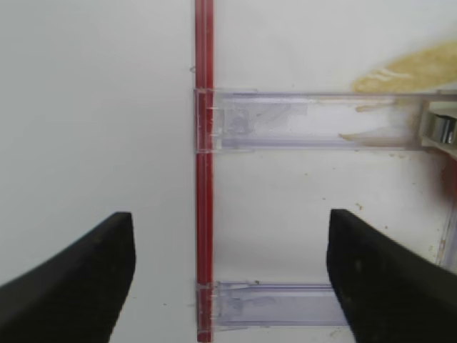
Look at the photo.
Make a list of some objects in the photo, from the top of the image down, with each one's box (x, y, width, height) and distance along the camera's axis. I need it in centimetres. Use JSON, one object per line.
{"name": "red strip", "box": [195, 0, 19, 343], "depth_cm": 19.1}
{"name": "clear plastic strip", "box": [197, 89, 260, 64], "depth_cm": 21.0}
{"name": "clear plastic strip", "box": [214, 282, 133, 47], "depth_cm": 25.4}

